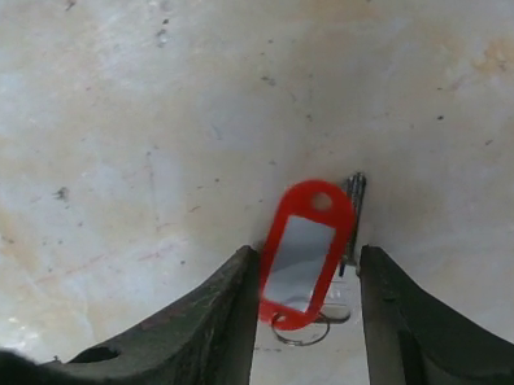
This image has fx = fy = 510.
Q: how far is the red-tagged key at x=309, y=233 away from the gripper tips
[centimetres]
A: 0.6
